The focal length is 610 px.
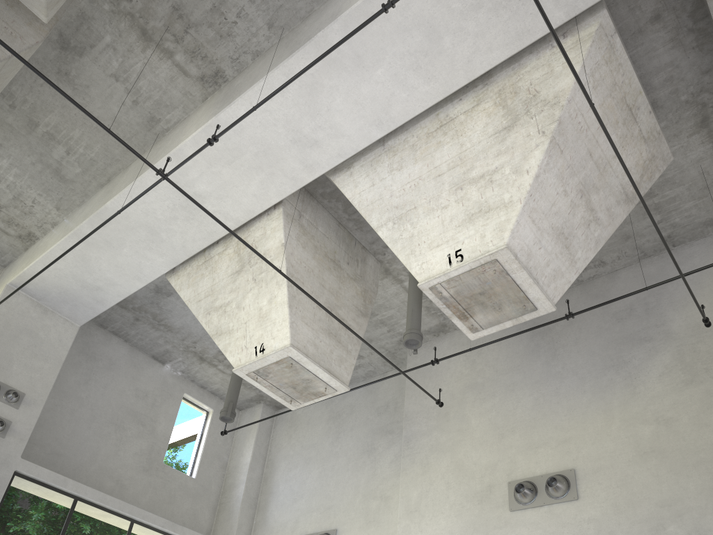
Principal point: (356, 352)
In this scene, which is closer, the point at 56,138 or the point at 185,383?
the point at 56,138

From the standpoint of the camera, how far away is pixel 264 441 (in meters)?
14.2

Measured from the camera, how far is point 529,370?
32.9 feet

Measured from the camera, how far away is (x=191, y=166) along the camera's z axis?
8.15 metres

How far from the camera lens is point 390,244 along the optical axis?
728cm

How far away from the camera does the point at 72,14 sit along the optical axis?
24.3ft

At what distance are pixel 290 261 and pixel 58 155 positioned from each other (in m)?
4.03

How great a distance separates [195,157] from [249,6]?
1933mm

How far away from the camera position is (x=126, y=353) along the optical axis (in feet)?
42.5

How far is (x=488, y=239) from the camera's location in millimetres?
6427

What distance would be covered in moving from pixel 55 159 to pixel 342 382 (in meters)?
5.54

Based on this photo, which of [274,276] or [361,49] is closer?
[361,49]

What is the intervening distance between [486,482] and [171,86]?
7.22 m

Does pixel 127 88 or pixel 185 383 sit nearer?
pixel 127 88

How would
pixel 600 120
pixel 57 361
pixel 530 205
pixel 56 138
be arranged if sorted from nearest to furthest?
pixel 600 120
pixel 530 205
pixel 56 138
pixel 57 361

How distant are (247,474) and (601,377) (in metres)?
7.83

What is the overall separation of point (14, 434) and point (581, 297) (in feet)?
31.2

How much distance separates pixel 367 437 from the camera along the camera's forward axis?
40.4ft

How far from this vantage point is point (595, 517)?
319 inches

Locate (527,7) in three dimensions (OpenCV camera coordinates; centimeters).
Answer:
(171, -346, 613)

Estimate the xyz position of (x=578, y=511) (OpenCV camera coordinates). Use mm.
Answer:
(3011, 2159, 8305)

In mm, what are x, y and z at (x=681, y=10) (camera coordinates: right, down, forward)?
(3569, -3754, 6719)

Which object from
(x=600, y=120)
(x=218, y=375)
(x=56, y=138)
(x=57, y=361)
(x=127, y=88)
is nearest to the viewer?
(x=600, y=120)
